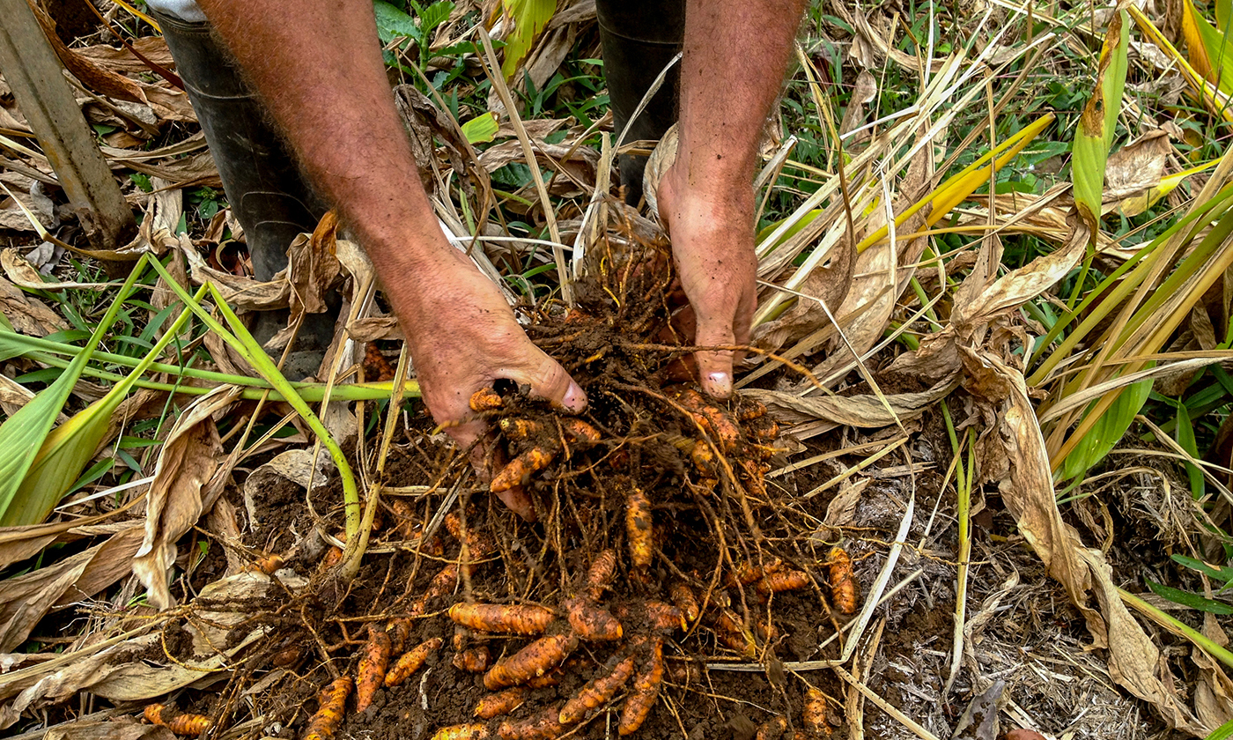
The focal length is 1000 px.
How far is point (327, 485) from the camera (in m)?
0.759
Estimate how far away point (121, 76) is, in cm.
101.9
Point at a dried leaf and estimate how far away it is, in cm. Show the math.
Position in the image: (178, 491)
Endpoints: (151, 602), (212, 392)
Apparent span = √((212 − 151)² + (602 − 392)²) = 219 px
Actual span ≈ 16.4 cm
Depth = focal length × actual span ÷ apparent span = 1000 × 16.4 ÷ 219 = 74.9 cm
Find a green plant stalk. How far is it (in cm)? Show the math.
Position in the image: (279, 386)
Endpoints: (156, 261), (353, 576)
Apparent span = √((353 − 156)² + (576 − 261)²) = 372 px
Actual span ≈ 27.3 cm
Depth = focal length × actual span ÷ apparent span = 1000 × 27.3 ÷ 372 = 73.4 cm
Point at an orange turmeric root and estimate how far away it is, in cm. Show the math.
Position in the image: (502, 618)
Endpoints: (449, 613), (551, 620)
Apparent span = √((551 − 449)² + (620 − 613)²) = 102 px
Actual span ≈ 6.1 cm
Depth = focal length × actual span ÷ apparent span = 1000 × 6.1 ÷ 102 = 59.8 cm
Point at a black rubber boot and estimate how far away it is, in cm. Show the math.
Position in the image: (250, 175)
Endpoints: (191, 22), (320, 363)
Apparent span = √((320 − 191)² + (363 − 22)²) = 365 px
Actual span ≈ 30.1 cm
Depth = focal length × actual span ÷ apparent span = 1000 × 30.1 ÷ 365 = 82.5 cm
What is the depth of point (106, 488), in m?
0.785
